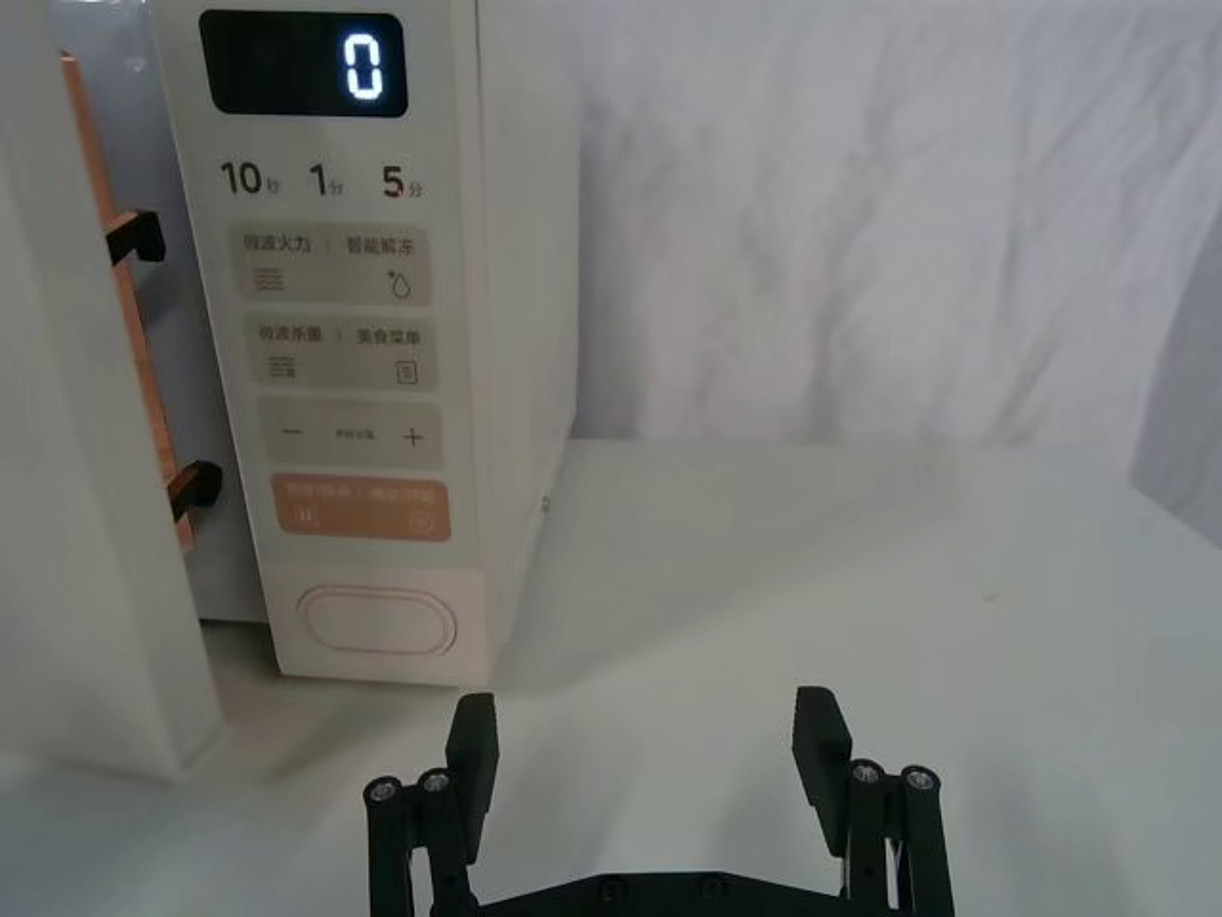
In real life, the button is about 0.055 m long.
The z-distance from the camera to the button is 0.267 m.
